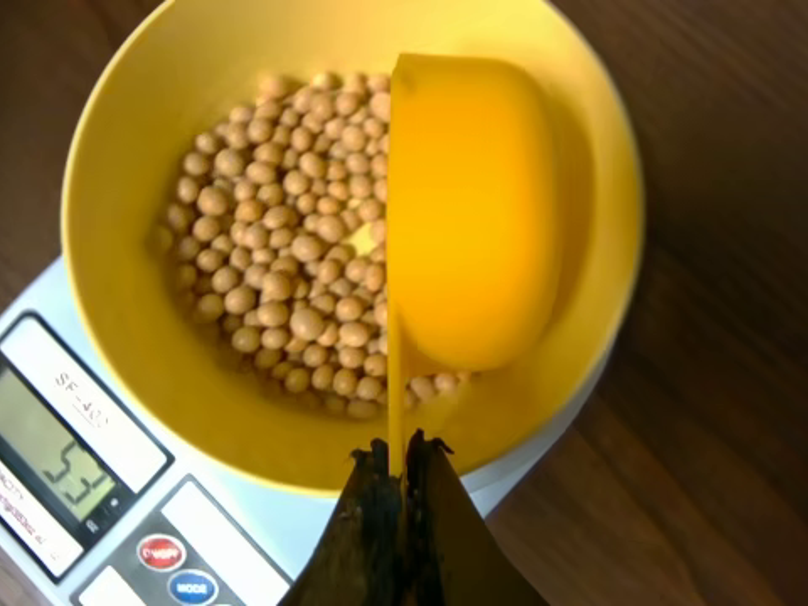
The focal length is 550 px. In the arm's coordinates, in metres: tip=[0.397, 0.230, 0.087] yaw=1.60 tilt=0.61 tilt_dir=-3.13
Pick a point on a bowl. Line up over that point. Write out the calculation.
Bowl: pixel (191, 64)
Spot straight below the gripper: (382, 451)
Error right in the picture ≈ -0.047 m
Error up in the picture ≈ 0.096 m
Picture right, in the arm's axes = (cos(yaw), sin(yaw)) = (cos(1.60), sin(1.60)) = (-0.029, 1.000)
Picture up, in the arm's axes = (-sin(yaw), cos(yaw)) = (-1.000, -0.029)
Move = error right × picture right + error up × picture up = -0.047 × (-0.029, 1.000) + 0.096 × (-1.000, -0.029) = (-0.095, -0.050) m
Goal = tip + move = (0.397, 0.230) + (-0.095, -0.050) = (0.302, 0.180) m
Length of the move = √((-0.095)² + (-0.050)²) = 0.107 m
Lined up before moving (within 0.02 m)? 0.107 ≥ 0.02, so no
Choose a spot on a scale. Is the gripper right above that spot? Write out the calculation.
Scale: pixel (130, 524)
Spot straight below the gripper: (382, 451)
Error right in the picture ≈ -0.078 m
Error up in the picture ≈ -0.021 m
Picture right, in the arm's axes = (cos(yaw), sin(yaw)) = (cos(1.60), sin(1.60)) = (-0.029, 1.000)
Picture up, in the arm's axes = (-sin(yaw), cos(yaw)) = (-1.000, -0.029)
Move = error right × picture right + error up × picture up = -0.078 × (-0.029, 1.000) + (-0.021) × (-1.000, -0.029) = (0.023, -0.077) m
Goal = tip + move = (0.397, 0.230) + (0.023, -0.077) = (0.420, 0.153) m
Length of the move = √(0.023² + (-0.077)²) = 0.080 m
Lined up (within 0.02 m)? 0.080 ≥ 0.02, so no
